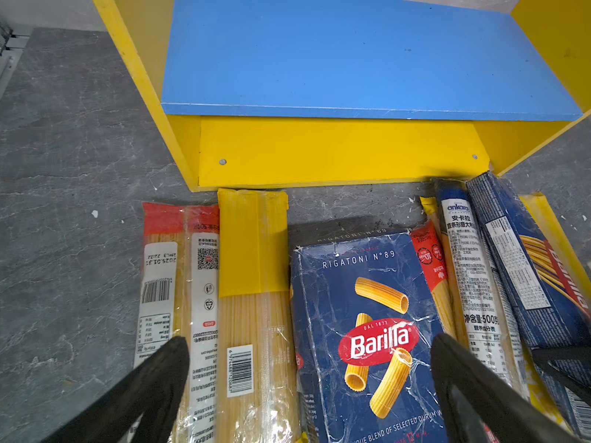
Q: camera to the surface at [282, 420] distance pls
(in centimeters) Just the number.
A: 23.9
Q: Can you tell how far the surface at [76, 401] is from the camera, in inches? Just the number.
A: 10.0
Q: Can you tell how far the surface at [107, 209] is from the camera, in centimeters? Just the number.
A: 32.5
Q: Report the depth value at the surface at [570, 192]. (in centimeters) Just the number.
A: 42.4
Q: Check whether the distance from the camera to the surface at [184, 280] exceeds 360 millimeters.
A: no
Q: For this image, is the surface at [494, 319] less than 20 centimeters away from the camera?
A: no
